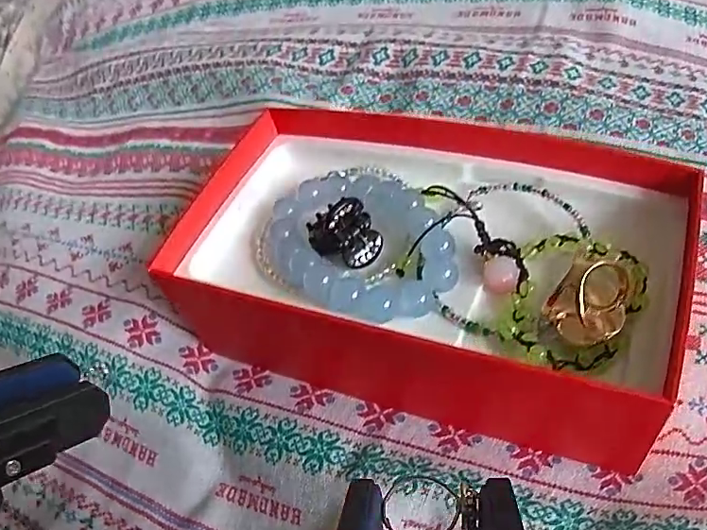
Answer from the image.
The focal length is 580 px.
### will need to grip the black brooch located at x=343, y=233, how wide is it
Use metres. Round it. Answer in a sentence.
The width of the black brooch located at x=343, y=233 is 0.02 m.

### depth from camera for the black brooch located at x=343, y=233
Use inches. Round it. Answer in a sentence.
From the lens, the black brooch located at x=343, y=233 is about 8 in away.

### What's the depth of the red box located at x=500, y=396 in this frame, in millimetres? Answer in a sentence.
Measured from the camera, the red box located at x=500, y=396 is 172 mm away.

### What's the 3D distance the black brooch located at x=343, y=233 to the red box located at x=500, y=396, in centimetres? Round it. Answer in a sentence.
Taking depth into account, the black brooch located at x=343, y=233 and the red box located at x=500, y=396 are 8 cm apart.

